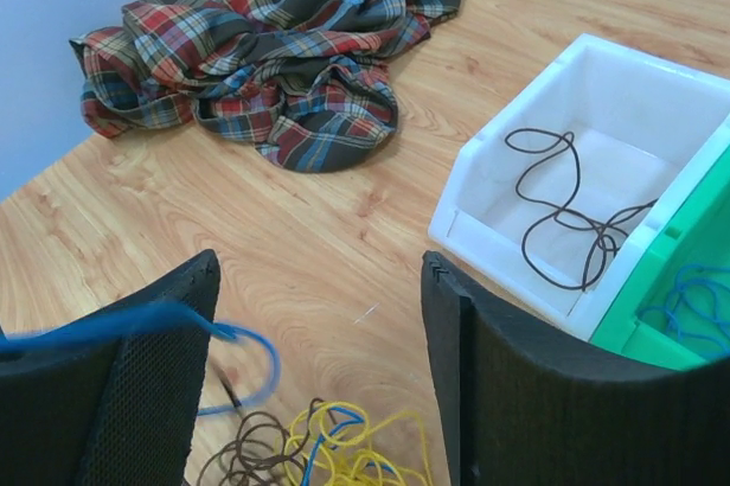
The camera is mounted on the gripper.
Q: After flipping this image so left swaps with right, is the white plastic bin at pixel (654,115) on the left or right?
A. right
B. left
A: B.
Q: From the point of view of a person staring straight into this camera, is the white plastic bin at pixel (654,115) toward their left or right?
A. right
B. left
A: B.
